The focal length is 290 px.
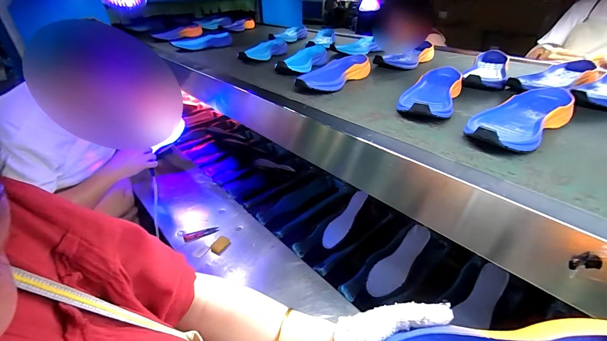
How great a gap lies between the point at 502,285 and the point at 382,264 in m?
0.270

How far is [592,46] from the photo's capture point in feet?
3.554

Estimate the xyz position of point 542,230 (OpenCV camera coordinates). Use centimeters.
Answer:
(40.1, 10.1, 49.0)

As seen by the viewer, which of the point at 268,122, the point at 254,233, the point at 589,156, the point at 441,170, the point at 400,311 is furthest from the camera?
the point at 254,233

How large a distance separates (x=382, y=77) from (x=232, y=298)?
0.655m

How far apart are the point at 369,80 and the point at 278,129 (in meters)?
0.300

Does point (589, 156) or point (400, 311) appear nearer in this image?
point (400, 311)

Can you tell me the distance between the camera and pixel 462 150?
436 millimetres

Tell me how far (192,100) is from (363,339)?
195.8 cm

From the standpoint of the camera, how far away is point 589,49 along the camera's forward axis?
108.9 centimetres

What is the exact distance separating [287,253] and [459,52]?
2.932ft

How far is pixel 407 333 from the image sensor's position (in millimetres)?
289

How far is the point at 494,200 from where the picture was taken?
0.518 meters

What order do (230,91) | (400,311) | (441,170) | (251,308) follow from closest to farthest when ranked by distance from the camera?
(400,311), (251,308), (441,170), (230,91)

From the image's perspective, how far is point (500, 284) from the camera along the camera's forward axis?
0.676 metres

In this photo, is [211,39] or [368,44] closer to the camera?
[368,44]

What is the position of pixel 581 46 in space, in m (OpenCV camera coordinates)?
(1.047, -0.467, 1.101)

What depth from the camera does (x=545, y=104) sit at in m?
0.537

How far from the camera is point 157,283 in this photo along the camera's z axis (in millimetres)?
272

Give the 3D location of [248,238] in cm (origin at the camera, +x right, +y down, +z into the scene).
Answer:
(-16.3, 20.1, 86.1)

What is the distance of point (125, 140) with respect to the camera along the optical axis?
0.923 meters

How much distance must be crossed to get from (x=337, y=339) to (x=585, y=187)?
1.142ft
